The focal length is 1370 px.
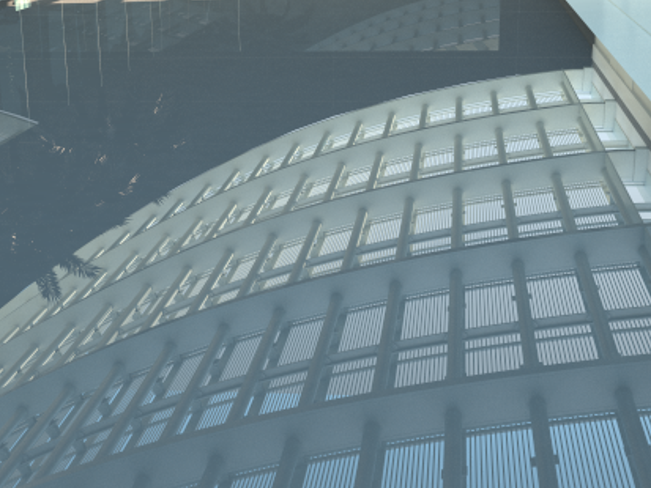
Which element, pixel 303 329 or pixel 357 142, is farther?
pixel 357 142

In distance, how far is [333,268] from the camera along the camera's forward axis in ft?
20.8

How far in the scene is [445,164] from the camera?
8.70 m

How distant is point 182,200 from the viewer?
25.5ft

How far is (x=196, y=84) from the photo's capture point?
1239cm

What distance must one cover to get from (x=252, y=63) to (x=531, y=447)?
9887mm

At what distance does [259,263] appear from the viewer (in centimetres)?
644

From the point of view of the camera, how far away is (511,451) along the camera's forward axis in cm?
424

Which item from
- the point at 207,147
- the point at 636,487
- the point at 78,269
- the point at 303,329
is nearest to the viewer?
the point at 636,487

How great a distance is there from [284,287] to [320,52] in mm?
8799

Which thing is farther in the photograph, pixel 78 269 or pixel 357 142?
pixel 357 142

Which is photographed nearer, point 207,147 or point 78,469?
point 78,469

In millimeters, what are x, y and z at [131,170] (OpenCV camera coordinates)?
(-1206, -446, 8624)

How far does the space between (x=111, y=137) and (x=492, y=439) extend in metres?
5.99

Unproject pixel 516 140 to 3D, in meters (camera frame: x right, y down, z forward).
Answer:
(1.29, -0.68, 9.47)

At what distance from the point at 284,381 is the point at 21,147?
16.8 ft

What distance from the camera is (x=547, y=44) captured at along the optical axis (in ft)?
49.2

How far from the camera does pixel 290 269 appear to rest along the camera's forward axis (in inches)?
249

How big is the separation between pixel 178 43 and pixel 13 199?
315 inches

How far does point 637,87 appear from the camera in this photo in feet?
38.9

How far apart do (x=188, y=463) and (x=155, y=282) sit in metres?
2.07

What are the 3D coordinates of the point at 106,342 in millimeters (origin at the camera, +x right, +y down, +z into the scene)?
(-853, 384, 5320)

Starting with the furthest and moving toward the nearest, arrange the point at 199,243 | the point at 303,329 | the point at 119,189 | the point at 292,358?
the point at 119,189, the point at 199,243, the point at 303,329, the point at 292,358
